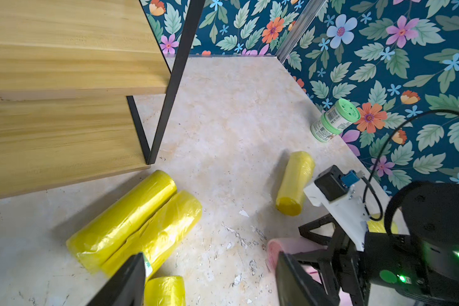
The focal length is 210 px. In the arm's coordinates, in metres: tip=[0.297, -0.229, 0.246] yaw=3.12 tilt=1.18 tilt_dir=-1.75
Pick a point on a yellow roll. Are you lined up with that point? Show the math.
Yellow roll: at (101, 237)
Where the gripper would land if it went straight down: (154, 300)
Gap right in the image ~ -0.071 m
Gap up in the image ~ 0.055 m
Image right, in the arm's axes = (cos(yaw), sin(yaw)) = (cos(3.12), sin(3.12)) = (-1.000, 0.022)
Image up, in the arm's axes = (-sin(yaw), cos(yaw)) = (-0.022, -1.000)
Move = gap right * image right + gap up * image up = -0.071 * (-1.000, 0.022) + 0.055 * (-0.022, -1.000) = (0.070, -0.057) m
Target = tip + move = (0.297, -0.229) + (0.070, -0.057) = (0.367, -0.286) m
Length of the move = sqrt(0.070**2 + (-0.057)**2) = 0.090 m
Lined up (within 0.02 m)? 0.090 >= 0.02, so no
